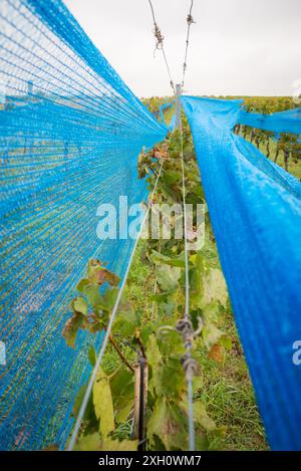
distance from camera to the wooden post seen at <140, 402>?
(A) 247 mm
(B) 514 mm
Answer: (B)
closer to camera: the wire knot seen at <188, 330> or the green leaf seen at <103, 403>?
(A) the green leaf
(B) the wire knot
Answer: (B)
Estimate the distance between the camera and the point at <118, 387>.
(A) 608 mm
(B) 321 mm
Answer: (A)
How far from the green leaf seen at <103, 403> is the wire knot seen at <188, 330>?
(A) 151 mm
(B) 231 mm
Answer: (B)
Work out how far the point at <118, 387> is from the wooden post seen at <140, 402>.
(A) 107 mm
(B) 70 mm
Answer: (A)
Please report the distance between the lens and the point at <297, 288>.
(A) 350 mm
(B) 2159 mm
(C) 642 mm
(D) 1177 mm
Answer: (A)
